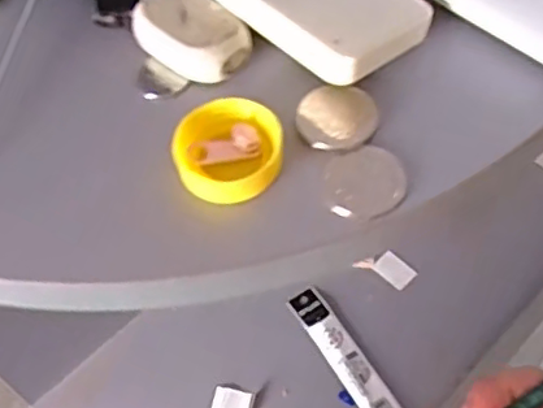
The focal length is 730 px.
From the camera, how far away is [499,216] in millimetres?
695

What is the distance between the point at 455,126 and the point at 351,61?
3.8cm

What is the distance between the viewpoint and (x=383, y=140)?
0.217 m

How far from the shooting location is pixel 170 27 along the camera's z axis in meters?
0.230

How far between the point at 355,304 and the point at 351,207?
0.503m

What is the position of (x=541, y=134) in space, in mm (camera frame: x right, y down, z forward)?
(82, -21, 223)

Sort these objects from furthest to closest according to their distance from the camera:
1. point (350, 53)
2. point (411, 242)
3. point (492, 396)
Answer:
point (411, 242)
point (492, 396)
point (350, 53)

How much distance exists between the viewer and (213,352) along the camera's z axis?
2.194 feet

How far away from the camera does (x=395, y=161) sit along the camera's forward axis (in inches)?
8.37

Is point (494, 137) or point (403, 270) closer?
point (494, 137)

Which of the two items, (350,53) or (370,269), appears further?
(370,269)

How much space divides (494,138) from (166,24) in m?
0.107

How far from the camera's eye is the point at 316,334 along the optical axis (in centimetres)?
67.1

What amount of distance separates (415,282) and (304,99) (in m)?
0.501

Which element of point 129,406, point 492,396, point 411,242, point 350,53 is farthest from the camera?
point 411,242

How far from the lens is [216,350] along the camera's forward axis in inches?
26.38

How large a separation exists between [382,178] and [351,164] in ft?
0.035

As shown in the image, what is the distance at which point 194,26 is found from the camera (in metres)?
0.230

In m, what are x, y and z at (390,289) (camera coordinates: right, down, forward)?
(0.113, 0.080, 0.701)

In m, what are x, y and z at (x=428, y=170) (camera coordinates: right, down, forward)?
(0.045, -0.010, 0.210)

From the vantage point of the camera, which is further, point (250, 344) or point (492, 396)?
point (250, 344)

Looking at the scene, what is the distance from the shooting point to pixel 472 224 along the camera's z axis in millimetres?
710
